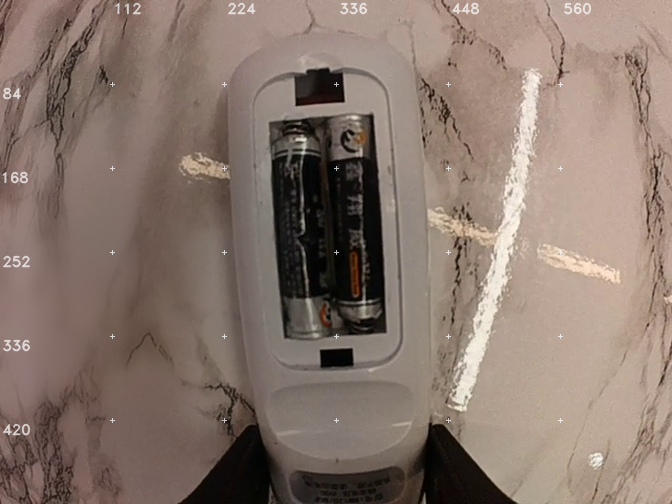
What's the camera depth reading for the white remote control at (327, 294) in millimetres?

72

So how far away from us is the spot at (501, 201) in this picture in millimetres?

89

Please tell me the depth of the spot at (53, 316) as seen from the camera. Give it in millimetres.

92

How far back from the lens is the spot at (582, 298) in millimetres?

92

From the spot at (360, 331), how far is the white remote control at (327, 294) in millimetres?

10

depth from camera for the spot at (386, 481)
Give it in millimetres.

75

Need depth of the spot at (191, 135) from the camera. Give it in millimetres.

87

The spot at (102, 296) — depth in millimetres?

92

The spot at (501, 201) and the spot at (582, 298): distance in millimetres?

41

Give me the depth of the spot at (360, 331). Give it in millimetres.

72

